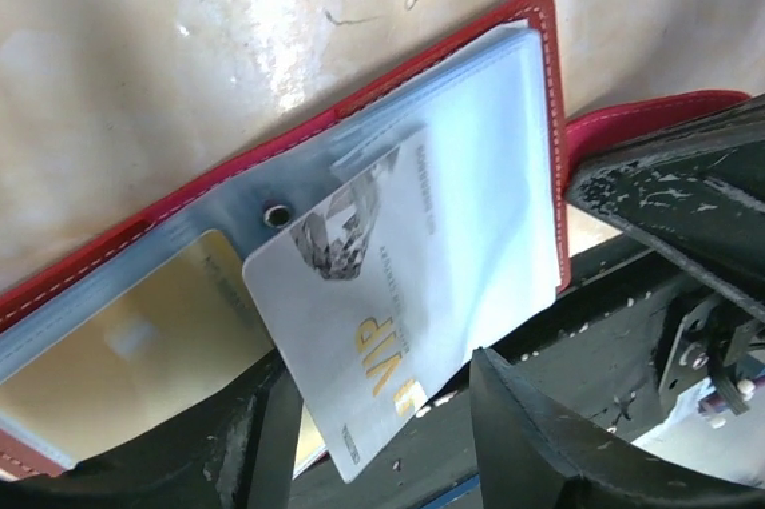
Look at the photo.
From the camera's view, which side of the gripper, right or left, is opposite the side the gold card near (125, 354) is on?
Answer:
right
Shifting my gaze from the white credit card near (393, 302) to the gold card near (125, 354) in this shot, do my eyes move left or right?
Answer:
left
